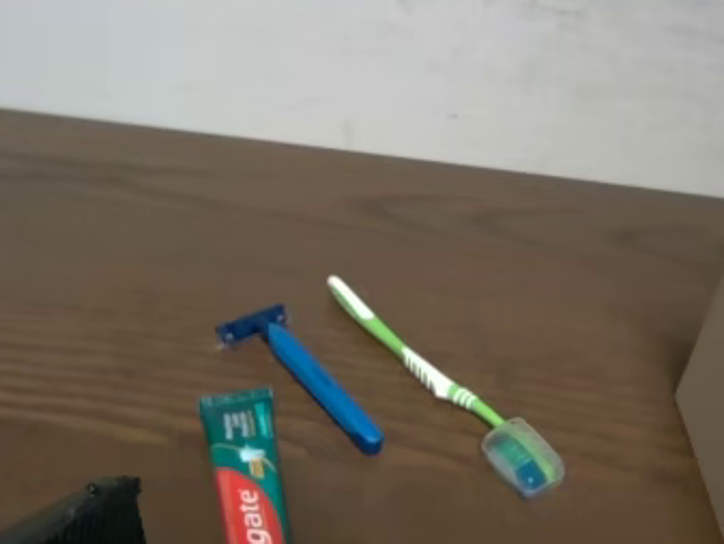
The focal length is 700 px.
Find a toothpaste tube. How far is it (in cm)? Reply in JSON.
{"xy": [235, 413], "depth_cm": 31.9}
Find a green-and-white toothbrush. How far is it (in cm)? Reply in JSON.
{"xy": [523, 454], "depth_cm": 31.8}
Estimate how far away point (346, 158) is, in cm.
60.1
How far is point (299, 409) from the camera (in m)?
0.34
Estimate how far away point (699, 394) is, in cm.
36.2
